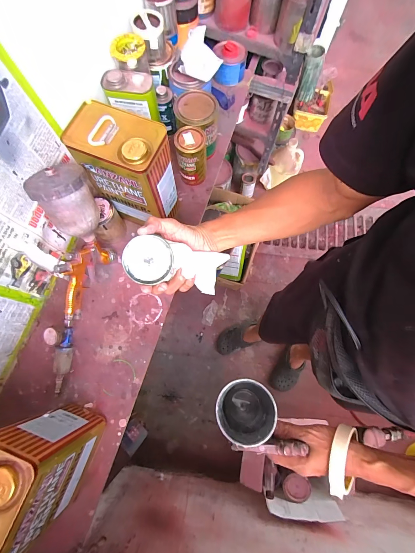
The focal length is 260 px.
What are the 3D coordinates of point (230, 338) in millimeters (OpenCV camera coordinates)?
(110, 303, 1278)

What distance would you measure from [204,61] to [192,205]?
33.9cm

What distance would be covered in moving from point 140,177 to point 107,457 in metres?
0.56

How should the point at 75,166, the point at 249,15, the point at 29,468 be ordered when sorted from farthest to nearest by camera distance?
the point at 249,15
the point at 75,166
the point at 29,468

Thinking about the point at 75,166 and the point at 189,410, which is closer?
the point at 75,166

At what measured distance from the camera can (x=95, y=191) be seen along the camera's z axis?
1.928 ft

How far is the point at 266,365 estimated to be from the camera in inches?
48.72

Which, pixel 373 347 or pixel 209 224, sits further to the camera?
pixel 209 224

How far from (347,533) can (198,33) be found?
60.76 inches

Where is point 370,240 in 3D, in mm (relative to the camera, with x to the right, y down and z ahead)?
(213, -48, 345)

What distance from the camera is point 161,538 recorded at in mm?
784

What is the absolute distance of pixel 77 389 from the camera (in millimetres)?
581

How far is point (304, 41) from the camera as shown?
29.45 inches

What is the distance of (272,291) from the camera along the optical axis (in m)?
1.34

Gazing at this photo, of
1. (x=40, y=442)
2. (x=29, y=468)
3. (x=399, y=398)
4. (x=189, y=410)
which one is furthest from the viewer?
(x=189, y=410)

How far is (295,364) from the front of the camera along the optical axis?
1.18 meters

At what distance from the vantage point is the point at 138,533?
79.6cm

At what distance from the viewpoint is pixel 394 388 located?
0.29 meters

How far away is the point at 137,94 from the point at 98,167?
228mm

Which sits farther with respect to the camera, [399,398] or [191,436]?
[191,436]

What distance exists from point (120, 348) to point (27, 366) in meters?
0.21

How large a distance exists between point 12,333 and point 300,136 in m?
1.82

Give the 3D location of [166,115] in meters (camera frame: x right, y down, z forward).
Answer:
(-0.109, -0.425, 0.696)
